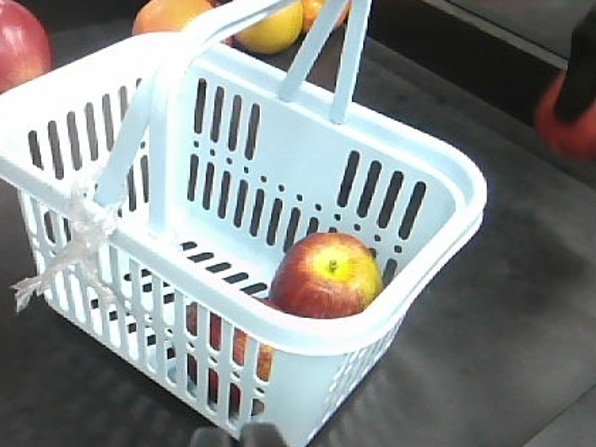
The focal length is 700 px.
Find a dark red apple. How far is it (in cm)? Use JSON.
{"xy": [595, 135], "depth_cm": 55.0}
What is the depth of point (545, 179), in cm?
67.9
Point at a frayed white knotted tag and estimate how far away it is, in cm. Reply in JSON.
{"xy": [90, 229], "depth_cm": 34.8}
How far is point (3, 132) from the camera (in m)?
0.420
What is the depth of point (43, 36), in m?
0.665
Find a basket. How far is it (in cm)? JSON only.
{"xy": [169, 161], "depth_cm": 32.1}
